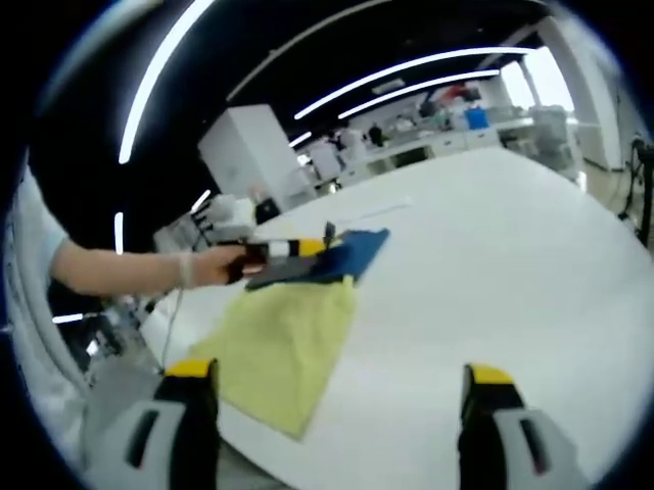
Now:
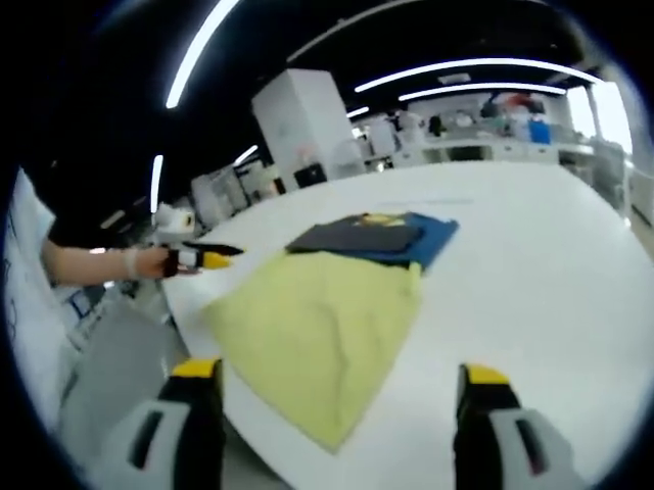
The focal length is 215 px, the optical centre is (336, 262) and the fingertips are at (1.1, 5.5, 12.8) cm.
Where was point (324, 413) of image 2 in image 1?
[288, 411]
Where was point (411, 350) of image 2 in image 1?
[348, 350]
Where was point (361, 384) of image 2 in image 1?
[312, 383]
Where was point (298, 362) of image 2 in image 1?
[265, 376]
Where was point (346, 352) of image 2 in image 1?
[300, 360]
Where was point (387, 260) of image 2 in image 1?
[324, 279]
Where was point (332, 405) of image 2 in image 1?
[293, 404]
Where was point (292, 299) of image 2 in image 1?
[255, 328]
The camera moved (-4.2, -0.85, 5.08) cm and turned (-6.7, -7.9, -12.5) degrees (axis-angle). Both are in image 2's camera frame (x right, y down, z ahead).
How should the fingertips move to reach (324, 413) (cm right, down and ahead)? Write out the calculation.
In image 1: (288, 411)
Lens distortion: significant, but it mostly cancels in the depth
Corrected for the turn = (288, 411) rotated by (6.7, 7.9, 12.5) degrees = (295, 364)
Shift in y = 364 - 413 = -49 px
Pixels from centre = 364 - 262 = 102 px
Depth = (focal length · move down - pixels from centre · move ahead) / shift = (215 · (-0.85) - 102 · 5.08) / (-49) = (-182.75 - 518.16) / (-49) = -700.91 / (-49) = 14.3 cm
Right of the camera ≈ -0.9 cm
Down from the camera ≈ 12.2 cm
From the fingertips = (right, down, depth) - fingertips = (-0.9, 12.2, 14.3) - (1.1, 5.5, 12.8) = (-2.0, 6.7, 1.5) cm
Is that point where the fingertips would close? no
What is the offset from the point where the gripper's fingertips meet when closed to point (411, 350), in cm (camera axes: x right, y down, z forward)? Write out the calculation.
In image 1: (348, 350)
Lens distortion: too large to triangulate
Depth by eye ≈ 17.7 cm
Right of the camera ≈ 6.9 cm
Down from the camera ≈ 8.1 cm
From the fingertips = (right, down, depth) - fingertips = (6.9, 8.1, 17.7) - (1.1, 5.5, 12.8) = (5.8, 2.6, 4.9) cm
Is that point where the fingertips would close? no
